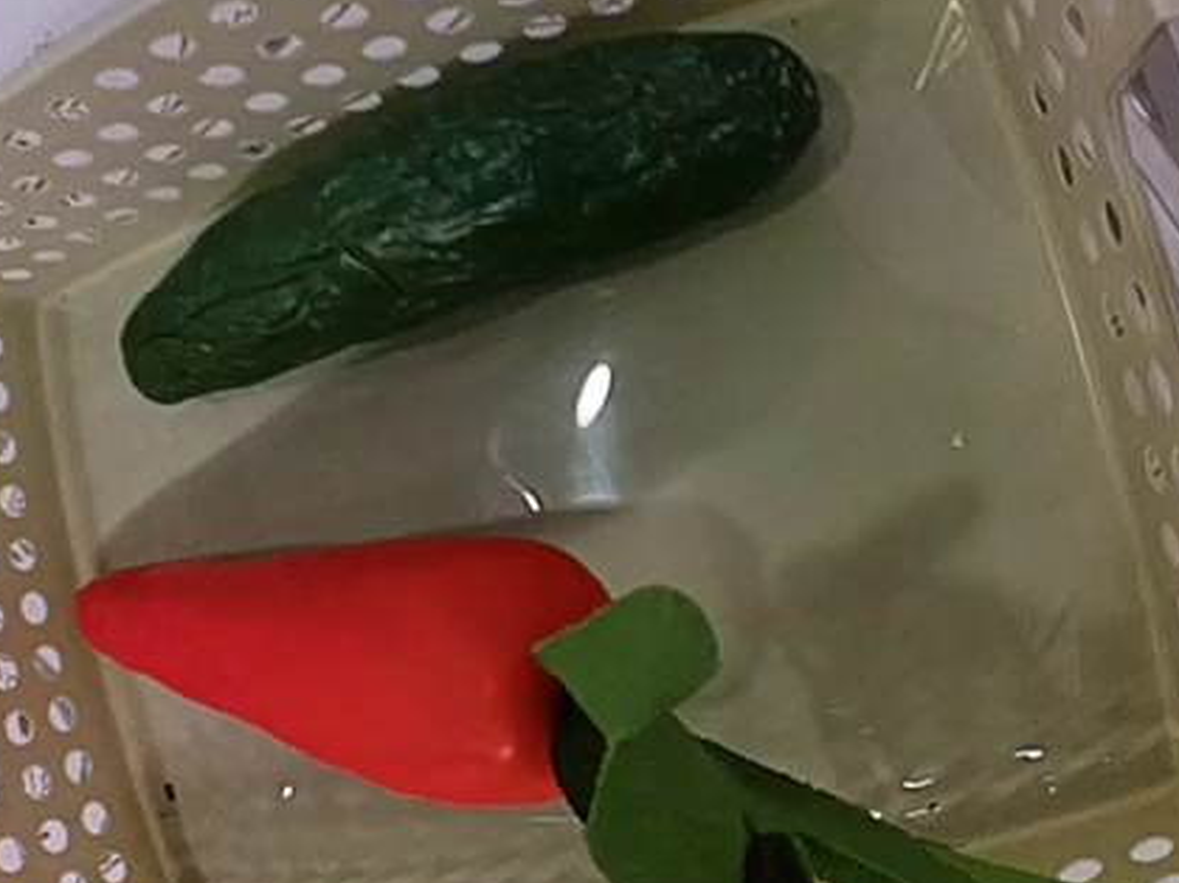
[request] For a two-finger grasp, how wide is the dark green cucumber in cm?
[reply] 4.3 centimetres
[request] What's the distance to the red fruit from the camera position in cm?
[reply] 16.1 centimetres
